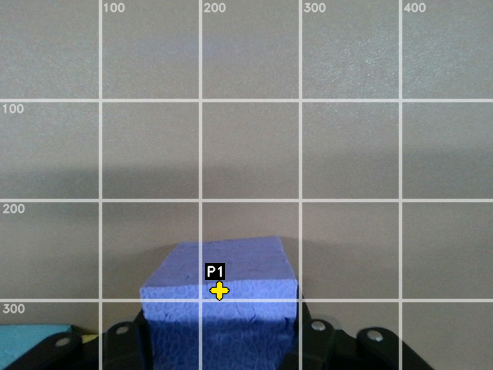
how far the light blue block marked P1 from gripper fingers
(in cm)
About 5.2 cm straight-line.
